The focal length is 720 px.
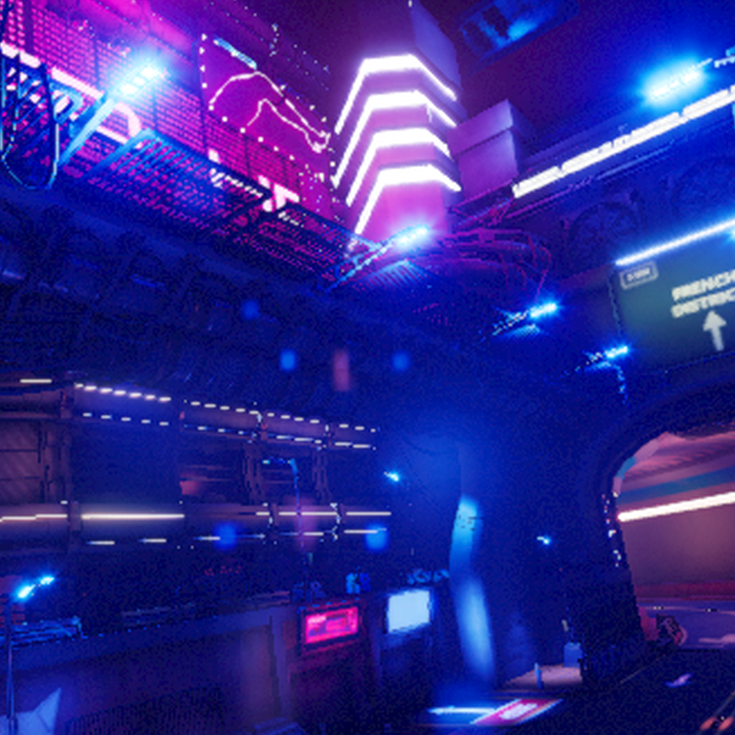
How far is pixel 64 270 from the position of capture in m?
13.3

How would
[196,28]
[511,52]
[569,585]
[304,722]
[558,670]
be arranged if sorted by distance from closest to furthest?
[304,722] < [558,670] < [569,585] < [196,28] < [511,52]

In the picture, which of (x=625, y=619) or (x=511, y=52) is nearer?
(x=625, y=619)

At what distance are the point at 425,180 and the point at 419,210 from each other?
197 cm

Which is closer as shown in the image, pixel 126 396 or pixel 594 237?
pixel 126 396

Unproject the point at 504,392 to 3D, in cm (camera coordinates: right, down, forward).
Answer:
(536, 113, 2892)

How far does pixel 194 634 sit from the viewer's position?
19975 millimetres

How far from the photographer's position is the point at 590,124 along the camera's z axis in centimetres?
4762

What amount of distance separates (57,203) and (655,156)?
107 ft

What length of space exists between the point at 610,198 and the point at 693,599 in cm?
3971

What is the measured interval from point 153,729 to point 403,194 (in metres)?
33.0

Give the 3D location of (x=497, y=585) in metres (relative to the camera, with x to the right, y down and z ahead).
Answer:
(5.95, 10.18, 32.72)

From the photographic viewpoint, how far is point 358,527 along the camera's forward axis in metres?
37.1

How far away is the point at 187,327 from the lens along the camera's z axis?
16.0 meters

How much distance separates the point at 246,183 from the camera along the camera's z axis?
1314 cm

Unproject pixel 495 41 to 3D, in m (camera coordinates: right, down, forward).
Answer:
(8.81, -22.57, 53.79)

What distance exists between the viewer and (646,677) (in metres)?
29.3

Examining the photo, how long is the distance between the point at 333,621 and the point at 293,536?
27.8 feet

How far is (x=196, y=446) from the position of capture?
30.7 meters

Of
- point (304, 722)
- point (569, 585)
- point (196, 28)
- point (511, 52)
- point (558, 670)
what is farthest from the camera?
point (511, 52)

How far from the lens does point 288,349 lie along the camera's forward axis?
61.2ft

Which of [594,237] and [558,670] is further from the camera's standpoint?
[594,237]

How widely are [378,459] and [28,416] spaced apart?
69.0 ft
